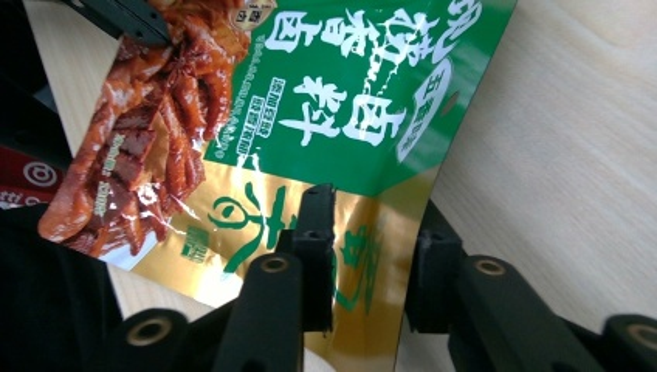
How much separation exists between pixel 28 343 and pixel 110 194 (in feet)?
0.48

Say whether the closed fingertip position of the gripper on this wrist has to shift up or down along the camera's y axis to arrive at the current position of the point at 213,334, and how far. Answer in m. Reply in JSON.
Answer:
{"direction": "down", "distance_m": 0.020}

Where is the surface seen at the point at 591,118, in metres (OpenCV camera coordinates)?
(0.088, -0.023, 0.112)

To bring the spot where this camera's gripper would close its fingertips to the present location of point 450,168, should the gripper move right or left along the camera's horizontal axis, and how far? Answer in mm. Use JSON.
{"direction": "right", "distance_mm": 37}

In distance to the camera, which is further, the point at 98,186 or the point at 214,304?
the point at 98,186

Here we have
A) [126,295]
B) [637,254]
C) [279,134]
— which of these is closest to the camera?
[637,254]

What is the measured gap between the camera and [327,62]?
140mm

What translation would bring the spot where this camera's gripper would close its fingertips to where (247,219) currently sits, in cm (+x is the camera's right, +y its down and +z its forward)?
(-4.2, 0.5, 2.7)

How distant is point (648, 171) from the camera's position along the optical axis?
10.3cm

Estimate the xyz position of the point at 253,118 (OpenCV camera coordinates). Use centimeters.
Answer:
(-3.2, -3.0, 14.6)

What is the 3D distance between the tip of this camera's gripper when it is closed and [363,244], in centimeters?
1.6

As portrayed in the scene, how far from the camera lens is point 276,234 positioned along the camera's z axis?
0.443ft

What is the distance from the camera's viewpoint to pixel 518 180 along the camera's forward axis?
116 millimetres

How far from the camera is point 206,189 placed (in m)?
0.15

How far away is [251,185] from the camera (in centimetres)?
14.1

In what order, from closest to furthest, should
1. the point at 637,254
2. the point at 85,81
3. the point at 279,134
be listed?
the point at 637,254
the point at 279,134
the point at 85,81

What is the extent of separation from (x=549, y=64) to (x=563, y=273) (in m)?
0.07

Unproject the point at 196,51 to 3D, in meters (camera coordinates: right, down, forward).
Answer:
(-0.066, -0.068, 0.169)

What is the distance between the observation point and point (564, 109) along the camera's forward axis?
0.378ft

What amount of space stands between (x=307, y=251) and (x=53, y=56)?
26.8 centimetres

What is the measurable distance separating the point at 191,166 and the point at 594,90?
0.16 metres

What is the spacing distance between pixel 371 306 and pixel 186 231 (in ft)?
0.32

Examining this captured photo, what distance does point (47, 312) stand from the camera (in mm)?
239

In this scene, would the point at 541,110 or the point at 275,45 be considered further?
the point at 275,45

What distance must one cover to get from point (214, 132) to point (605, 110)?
14.9cm

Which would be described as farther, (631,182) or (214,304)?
(214,304)

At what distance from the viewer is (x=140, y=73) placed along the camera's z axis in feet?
0.59
